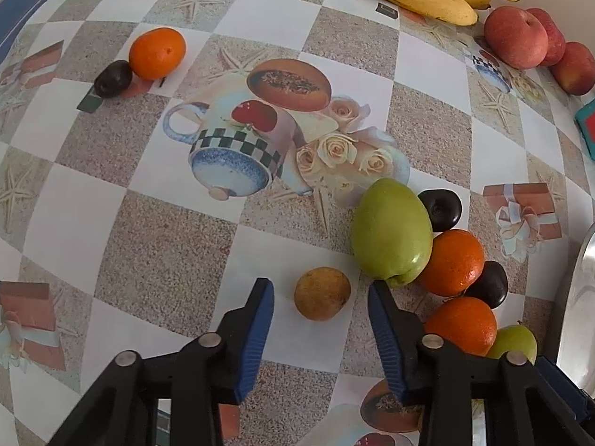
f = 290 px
By true physical size, the smaller of the small brown fruit seen at [321, 293] and the green apple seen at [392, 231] is the small brown fruit.
To bring the green apple to the horizontal middle of the image, push it to the left.
The displacement taking the green apple seen at [392, 231] to the small brown fruit seen at [321, 293], expressed in the camera's left/right, up/down and forward/back, is 2.9cm to the left, 2.7cm down and 0.2cm forward.
